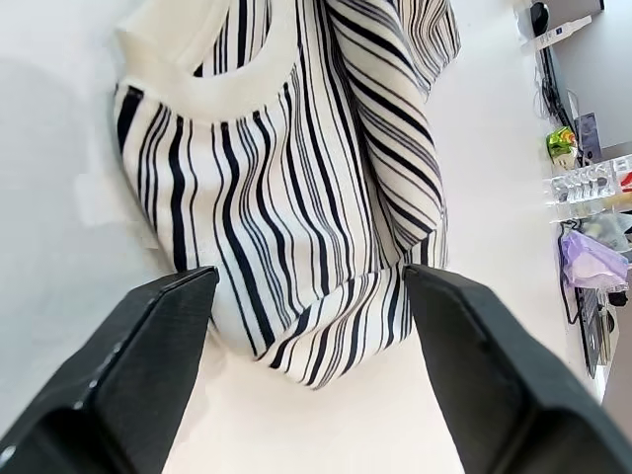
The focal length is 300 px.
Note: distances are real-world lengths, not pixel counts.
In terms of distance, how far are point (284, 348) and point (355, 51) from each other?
0.14 metres

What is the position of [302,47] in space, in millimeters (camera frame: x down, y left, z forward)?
(-101, 6, 147)

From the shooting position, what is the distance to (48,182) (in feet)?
0.26

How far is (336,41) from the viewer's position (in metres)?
0.16

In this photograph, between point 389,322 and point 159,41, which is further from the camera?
point 389,322

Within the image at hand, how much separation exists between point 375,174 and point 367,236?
35 mm

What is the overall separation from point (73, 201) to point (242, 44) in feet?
0.29

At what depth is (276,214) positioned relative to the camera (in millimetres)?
121

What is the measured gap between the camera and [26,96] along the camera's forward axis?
7.9 cm

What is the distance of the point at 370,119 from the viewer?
151 mm

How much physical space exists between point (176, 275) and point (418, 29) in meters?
0.27

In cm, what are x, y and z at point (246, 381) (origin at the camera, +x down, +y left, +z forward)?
(4.7, 2.5, 11.1)

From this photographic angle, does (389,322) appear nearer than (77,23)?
No

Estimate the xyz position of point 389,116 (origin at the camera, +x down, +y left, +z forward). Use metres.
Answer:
(-0.068, -0.037, 0.147)

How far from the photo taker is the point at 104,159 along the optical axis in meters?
0.09

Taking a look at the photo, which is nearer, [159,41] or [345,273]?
[159,41]

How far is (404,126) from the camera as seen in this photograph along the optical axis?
0.15 meters

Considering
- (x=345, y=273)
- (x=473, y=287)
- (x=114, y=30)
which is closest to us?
(x=473, y=287)

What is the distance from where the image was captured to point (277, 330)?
0.356 ft

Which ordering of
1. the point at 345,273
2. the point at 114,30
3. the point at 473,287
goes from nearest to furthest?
1. the point at 473,287
2. the point at 114,30
3. the point at 345,273

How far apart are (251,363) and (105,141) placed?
0.09 meters

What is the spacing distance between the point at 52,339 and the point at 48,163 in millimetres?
47

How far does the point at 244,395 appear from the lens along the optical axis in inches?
4.33
